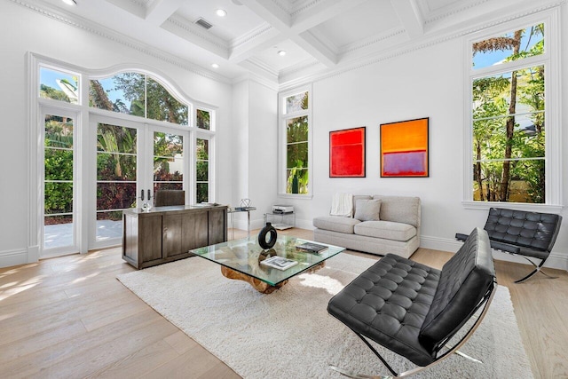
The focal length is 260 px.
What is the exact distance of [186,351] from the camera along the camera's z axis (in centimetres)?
171

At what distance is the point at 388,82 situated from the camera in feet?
15.5

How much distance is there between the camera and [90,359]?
5.36 ft

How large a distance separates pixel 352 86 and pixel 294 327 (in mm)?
4686

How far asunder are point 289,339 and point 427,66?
463cm

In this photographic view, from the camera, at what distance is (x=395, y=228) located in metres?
3.69

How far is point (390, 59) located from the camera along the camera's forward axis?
15.5ft

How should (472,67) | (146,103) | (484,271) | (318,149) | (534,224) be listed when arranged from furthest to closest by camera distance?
(318,149)
(146,103)
(472,67)
(534,224)
(484,271)

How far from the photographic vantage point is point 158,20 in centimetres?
385

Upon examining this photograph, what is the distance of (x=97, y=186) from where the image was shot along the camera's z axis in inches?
162

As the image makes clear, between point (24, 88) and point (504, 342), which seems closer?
point (504, 342)

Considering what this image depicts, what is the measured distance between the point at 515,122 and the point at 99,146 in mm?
6267

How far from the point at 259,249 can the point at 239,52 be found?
3884 mm

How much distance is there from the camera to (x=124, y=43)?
431cm

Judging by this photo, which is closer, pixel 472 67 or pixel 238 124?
pixel 472 67

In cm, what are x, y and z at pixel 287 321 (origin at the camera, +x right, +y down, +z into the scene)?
(3, 105, 204)

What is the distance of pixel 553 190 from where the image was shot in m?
3.35

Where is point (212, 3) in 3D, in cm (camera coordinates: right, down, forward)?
(-105, -273, 379)

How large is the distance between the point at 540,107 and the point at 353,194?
2894 millimetres

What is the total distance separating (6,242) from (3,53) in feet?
7.78

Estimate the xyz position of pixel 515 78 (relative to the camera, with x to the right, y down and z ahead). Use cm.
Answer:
(328, -157, 366)

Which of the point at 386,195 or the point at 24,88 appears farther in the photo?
the point at 386,195

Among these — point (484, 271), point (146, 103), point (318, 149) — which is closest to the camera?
point (484, 271)
